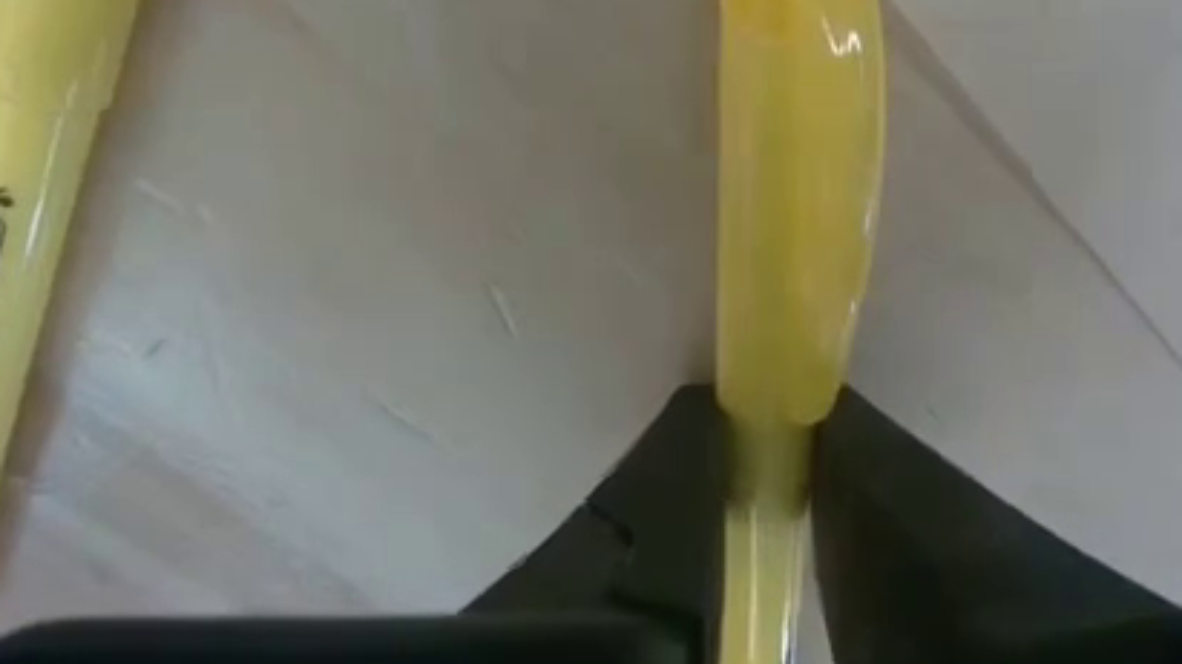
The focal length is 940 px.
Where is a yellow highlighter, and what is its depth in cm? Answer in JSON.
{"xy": [800, 12], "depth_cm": 7.8}
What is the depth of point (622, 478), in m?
0.08
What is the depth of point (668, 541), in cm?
6.9
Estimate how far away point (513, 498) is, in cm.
10.3
